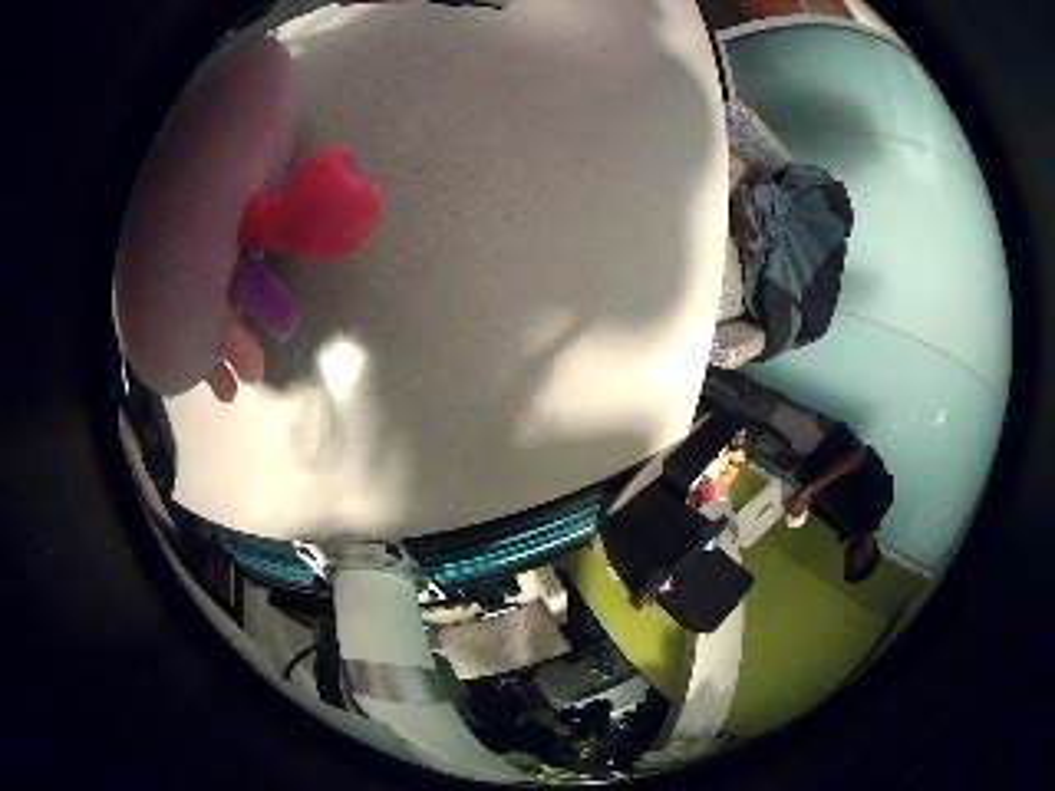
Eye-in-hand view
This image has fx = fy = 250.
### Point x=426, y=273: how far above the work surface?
It's 0.0 cm up.

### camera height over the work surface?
The camera is at 11.8 cm.

